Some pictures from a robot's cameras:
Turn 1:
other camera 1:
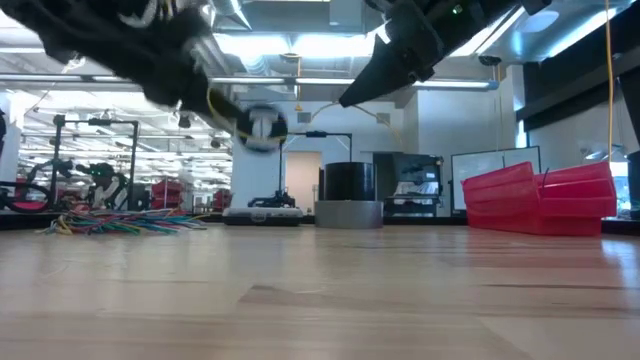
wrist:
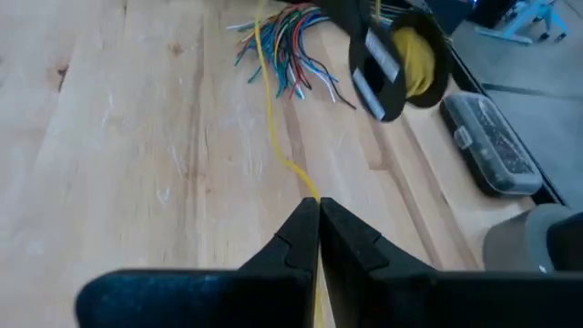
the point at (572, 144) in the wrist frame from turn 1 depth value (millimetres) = 2042
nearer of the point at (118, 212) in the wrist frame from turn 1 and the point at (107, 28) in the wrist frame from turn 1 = point at (118, 212) in the wrist frame from turn 1
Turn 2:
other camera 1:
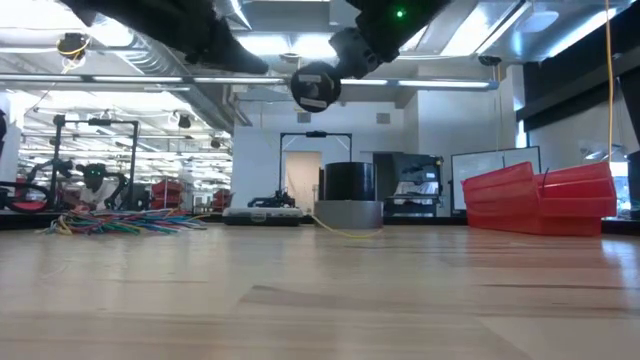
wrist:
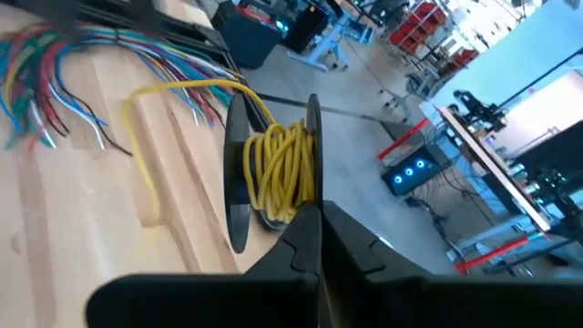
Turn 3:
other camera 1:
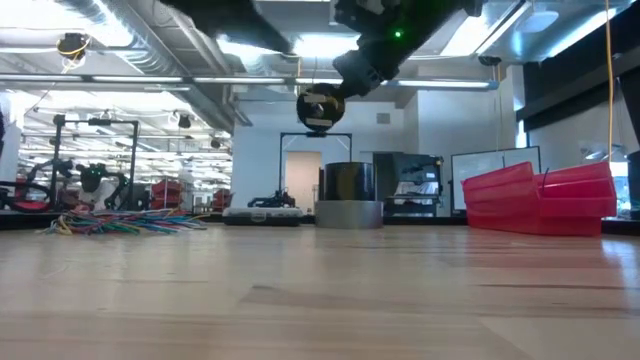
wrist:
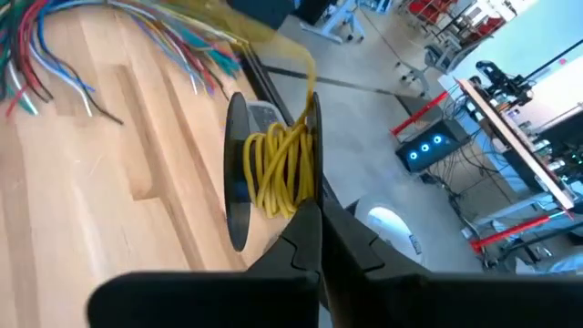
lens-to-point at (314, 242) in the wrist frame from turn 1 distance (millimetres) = 70
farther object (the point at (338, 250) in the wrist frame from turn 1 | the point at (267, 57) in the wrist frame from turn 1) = point at (267, 57) in the wrist frame from turn 1
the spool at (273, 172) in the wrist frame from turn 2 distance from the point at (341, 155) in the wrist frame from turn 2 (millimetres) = 2444
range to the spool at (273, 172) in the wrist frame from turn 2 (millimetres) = 114
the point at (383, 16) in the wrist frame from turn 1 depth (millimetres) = 495
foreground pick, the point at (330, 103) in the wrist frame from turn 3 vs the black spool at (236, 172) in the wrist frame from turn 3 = black spool at (236, 172) in the wrist frame from turn 3
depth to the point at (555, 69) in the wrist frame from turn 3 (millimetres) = 3152
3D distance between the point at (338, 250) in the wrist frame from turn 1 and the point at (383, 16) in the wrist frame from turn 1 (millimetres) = 518
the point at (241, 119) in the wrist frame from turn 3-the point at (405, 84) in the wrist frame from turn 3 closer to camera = point at (241, 119) in the wrist frame from turn 3
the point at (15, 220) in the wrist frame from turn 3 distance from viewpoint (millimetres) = 216
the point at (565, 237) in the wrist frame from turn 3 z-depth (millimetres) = 2754
